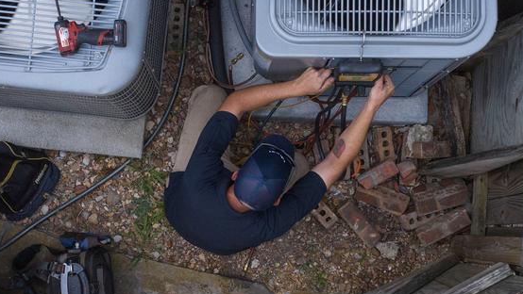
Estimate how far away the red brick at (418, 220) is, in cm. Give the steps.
Endpoints: (401, 228), (443, 212)
Actual size ≈ 25.2 cm
Size in the image = √((443 - 401)² + (228 - 212)²) = 45 px
Focal length ≈ 550 px
Depth = focal length · actual size / size in the image = 550 · 25.2 / 45 = 308.0 cm
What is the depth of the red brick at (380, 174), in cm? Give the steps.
Endpoints: (360, 185), (396, 164)
Actual size ≈ 23.6 cm
Size in the image = √((396 - 360)² + (185 - 164)²) = 42 px
Depth = focal length · actual size / size in the image = 550 · 23.6 / 42 = 309.0 cm
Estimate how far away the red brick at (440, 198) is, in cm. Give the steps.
Endpoints: (413, 205), (467, 188)
Actual size ≈ 32.0 cm
Size in the image = √((467 - 413)² + (205 - 188)²) = 57 px
Depth = focal length · actual size / size in the image = 550 · 32.0 / 57 = 308.8 cm
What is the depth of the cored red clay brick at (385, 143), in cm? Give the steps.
Endpoints: (381, 126), (386, 160)
Actual size ≈ 19.8 cm
Size in the image = √((386 - 381)² + (160 - 126)²) = 34 px
Depth = focal length · actual size / size in the image = 550 · 19.8 / 34 = 320.3 cm
